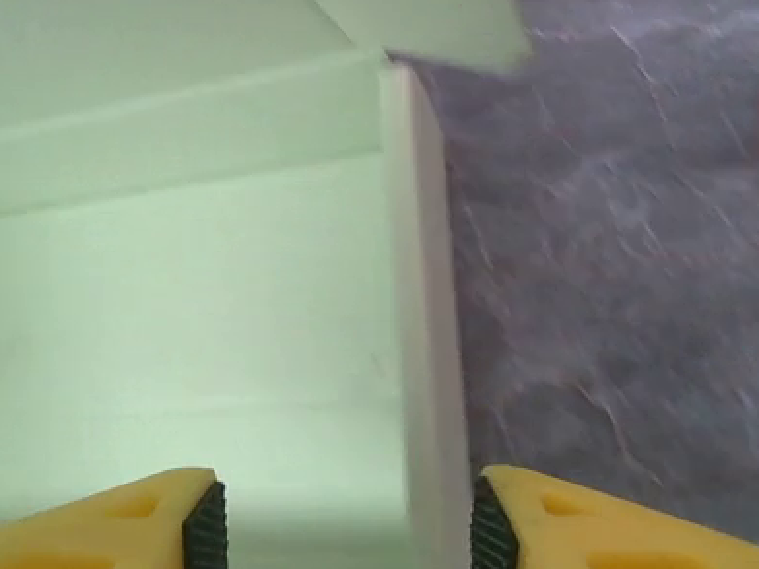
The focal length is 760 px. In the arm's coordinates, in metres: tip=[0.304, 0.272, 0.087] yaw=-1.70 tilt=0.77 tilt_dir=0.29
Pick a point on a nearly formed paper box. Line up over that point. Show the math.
Nearly formed paper box: at (72, 8)
Going straight down, the gripper lands at: (414, 478)
Offset right in the picture ≈ -0.045 m
Offset up in the picture ≈ 0.072 m
Picture right, in the arm's axes = (cos(yaw), sin(yaw)) = (cos(-1.70), sin(-1.70)) = (-0.129, -0.992)
Picture up, in the arm's axes = (-sin(yaw), cos(yaw)) = (0.992, -0.129)
Move = offset right × picture right + offset up × picture up = -0.045 × (-0.129, -0.992) + 0.072 × (0.992, -0.129) = (0.077, 0.035) m
Target = tip + move = (0.304, 0.272) + (0.077, 0.035) = (0.381, 0.307) m
Length of the move = √(0.077² + 0.035²) = 0.085 m
Lined up before moving (within 0.02 m)? 0.085 ≥ 0.02, so no
